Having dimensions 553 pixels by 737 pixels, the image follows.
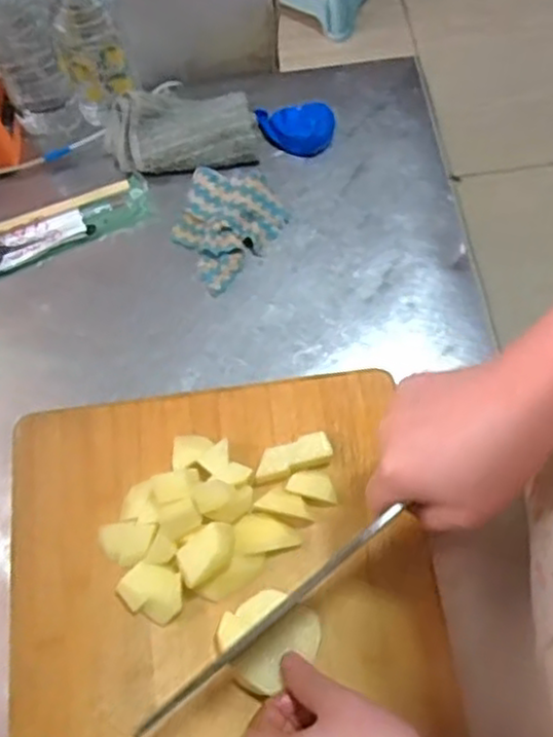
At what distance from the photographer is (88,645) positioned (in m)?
0.508

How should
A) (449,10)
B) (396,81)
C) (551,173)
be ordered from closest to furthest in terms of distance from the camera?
1. (396,81)
2. (551,173)
3. (449,10)

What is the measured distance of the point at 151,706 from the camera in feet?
1.635

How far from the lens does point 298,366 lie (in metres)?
0.599

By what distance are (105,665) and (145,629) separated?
1.34 inches

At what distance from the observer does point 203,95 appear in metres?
0.692

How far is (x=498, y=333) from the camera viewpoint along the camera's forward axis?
4.951 feet

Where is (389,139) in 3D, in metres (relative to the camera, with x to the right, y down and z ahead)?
(0.103, -0.211, 0.677)

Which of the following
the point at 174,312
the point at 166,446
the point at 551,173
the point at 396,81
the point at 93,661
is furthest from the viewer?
the point at 551,173

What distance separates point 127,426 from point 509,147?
52.49 inches

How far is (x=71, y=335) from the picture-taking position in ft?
1.979

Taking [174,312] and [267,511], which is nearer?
[267,511]

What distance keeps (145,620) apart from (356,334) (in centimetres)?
27.1

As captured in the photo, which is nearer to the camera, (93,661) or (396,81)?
(93,661)

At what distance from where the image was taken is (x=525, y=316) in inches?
59.58

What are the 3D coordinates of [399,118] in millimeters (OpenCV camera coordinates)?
(114, -232, 684)

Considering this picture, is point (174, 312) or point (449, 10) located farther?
point (449, 10)

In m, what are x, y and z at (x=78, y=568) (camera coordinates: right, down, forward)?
(-0.140, 0.141, 0.527)

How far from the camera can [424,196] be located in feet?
2.132

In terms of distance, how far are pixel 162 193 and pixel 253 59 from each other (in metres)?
0.171

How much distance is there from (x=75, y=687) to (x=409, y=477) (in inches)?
10.81

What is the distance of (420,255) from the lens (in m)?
0.633

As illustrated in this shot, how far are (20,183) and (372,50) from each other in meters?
1.304
